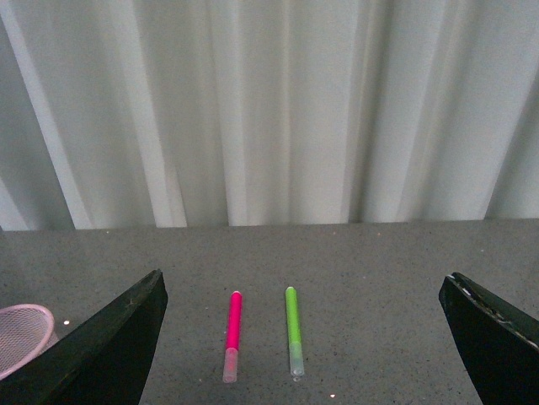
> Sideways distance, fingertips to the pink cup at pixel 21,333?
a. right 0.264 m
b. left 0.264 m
b.
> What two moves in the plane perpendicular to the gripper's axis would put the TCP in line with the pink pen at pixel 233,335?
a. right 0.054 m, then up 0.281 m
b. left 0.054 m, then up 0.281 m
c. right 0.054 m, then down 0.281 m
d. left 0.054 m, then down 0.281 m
d.
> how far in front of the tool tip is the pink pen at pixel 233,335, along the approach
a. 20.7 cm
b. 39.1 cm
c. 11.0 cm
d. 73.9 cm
a.
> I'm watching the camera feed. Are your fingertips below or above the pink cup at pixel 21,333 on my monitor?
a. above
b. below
a.
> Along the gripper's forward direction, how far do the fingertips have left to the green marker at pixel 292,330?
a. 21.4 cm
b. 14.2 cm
a.
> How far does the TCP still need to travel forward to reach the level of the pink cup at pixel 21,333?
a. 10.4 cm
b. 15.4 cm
b.
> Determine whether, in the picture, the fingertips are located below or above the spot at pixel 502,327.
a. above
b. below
a.
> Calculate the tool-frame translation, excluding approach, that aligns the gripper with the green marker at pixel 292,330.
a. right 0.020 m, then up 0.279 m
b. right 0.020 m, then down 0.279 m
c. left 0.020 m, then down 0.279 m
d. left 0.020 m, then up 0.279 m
b.
